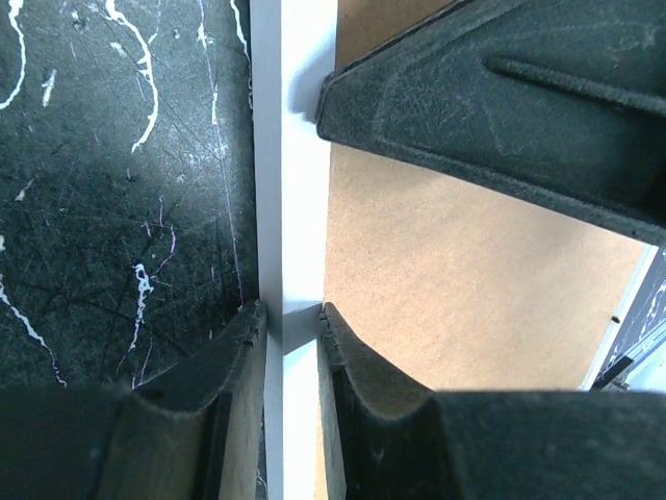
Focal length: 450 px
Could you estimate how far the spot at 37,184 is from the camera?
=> I'd say 9.2 centimeters.
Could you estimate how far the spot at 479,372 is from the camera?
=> I'd say 26.6 centimeters.
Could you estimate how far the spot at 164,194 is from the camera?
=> I'd say 11.1 centimeters.
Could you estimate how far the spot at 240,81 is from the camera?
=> I'd say 11.2 centimeters.
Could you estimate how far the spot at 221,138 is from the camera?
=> I'd say 11.5 centimeters.
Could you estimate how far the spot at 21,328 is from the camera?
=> I'd say 10.2 centimeters.
